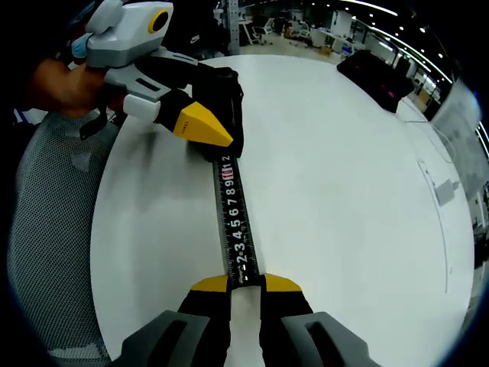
Prompt: narrower than 5 cm, the tape measure?
Response: yes

